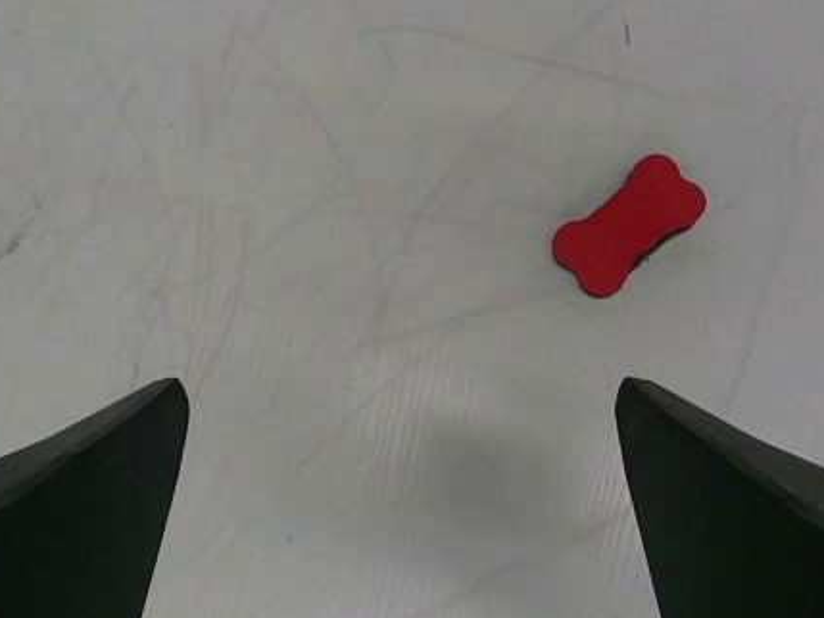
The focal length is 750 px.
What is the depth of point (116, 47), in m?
0.432
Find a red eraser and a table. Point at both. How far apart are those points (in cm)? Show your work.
Red eraser: pixel (629, 225), depth ≈ 35.3 cm
Table: pixel (173, 129), depth ≈ 41.7 cm
Offset across the image ≈ 24.2 cm
Depth offset = 41.7 - 35.3 = 6.4 cm
Distance = sqrt(offset across the image^2 + depth offset^2) = sqrt(24.2^2 + 6.4^2) = 25.0 cm
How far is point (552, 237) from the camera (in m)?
0.375
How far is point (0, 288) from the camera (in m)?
0.419
